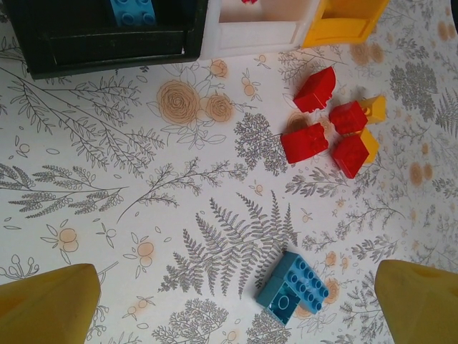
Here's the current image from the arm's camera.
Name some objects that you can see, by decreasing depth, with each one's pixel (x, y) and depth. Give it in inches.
1. yellow toy brick: [372, 145], 14.5 in
2. yellow toy brick: [374, 108], 13.7 in
3. red toy brick: [351, 153], 13.1 in
4. red toy brick: [348, 118], 13.1 in
5. red toy brick: [305, 143], 11.8 in
6. yellow toy brick: [335, 21], 11.7 in
7. red toy brick: [314, 94], 11.7 in
8. blue toy brick: [292, 269], 11.1 in
9. blue toy brick: [279, 299], 10.5 in
10. white plastic bin: [233, 27], 9.0 in
11. black plastic bin: [56, 38], 6.5 in

